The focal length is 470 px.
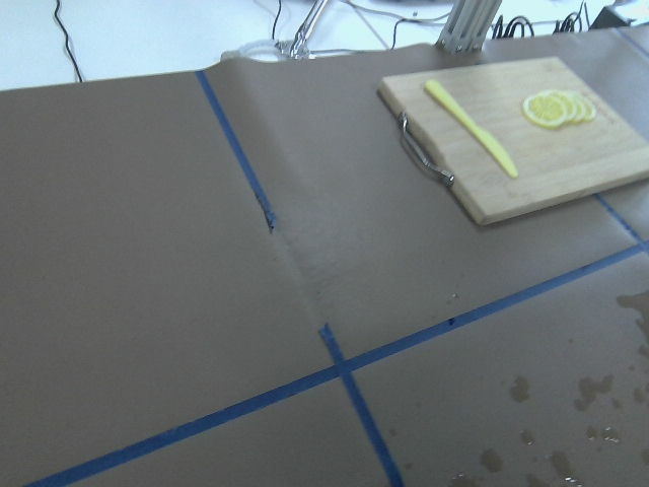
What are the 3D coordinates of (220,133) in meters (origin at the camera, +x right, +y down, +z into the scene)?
(-0.115, -0.124, 0.518)

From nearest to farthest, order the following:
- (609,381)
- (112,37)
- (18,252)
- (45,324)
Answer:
(45,324), (18,252), (609,381), (112,37)

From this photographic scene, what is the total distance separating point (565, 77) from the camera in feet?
2.32

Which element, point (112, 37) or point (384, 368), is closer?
point (384, 368)

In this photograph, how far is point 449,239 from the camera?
1.606 ft

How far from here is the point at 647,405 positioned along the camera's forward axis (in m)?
0.42

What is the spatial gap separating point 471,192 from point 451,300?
0.450ft

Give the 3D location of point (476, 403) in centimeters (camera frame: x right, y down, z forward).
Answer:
(12.4, 12.9, 38.6)

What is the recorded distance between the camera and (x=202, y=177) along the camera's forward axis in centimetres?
47.5

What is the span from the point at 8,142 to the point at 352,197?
0.34 meters

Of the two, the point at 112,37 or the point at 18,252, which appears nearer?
the point at 18,252

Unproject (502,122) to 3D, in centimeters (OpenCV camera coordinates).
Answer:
(22.8, -15.9, 60.5)

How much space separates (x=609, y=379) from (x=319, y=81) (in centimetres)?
46.4

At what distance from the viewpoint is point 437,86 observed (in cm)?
61.3

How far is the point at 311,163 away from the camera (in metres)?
0.52

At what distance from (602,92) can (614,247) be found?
33.6 centimetres

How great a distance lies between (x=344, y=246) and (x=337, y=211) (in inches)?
1.71

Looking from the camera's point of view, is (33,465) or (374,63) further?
(374,63)

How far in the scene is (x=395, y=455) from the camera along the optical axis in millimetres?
349

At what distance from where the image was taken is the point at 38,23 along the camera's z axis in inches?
28.81

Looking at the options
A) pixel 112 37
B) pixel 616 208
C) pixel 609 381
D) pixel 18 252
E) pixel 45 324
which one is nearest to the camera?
pixel 45 324

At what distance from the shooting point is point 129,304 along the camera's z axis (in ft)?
1.24

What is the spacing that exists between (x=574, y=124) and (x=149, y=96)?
0.55m
